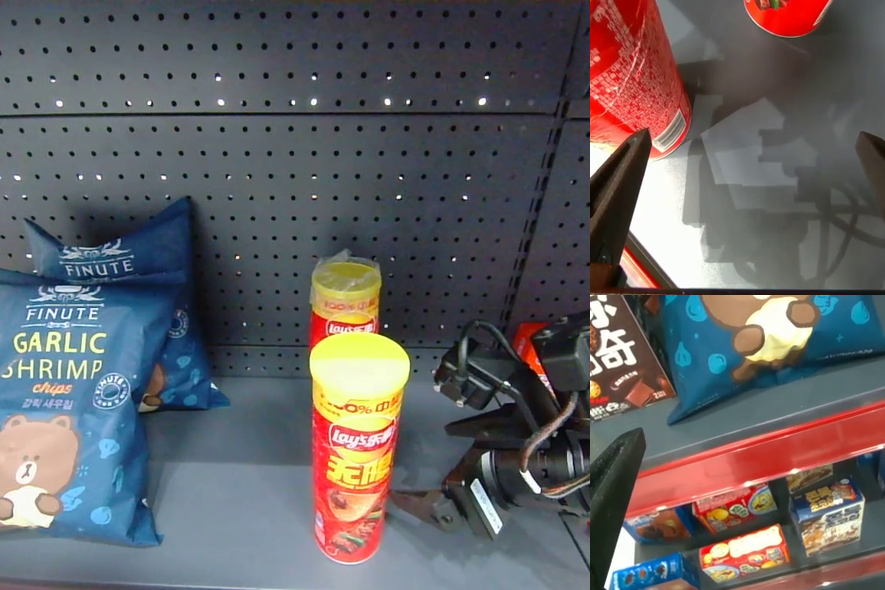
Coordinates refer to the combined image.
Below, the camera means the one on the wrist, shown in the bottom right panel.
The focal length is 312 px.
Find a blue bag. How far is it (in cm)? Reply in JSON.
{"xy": [768, 323], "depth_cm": 21.4}
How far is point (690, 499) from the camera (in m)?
0.267
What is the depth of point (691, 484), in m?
0.261
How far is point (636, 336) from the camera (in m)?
0.240
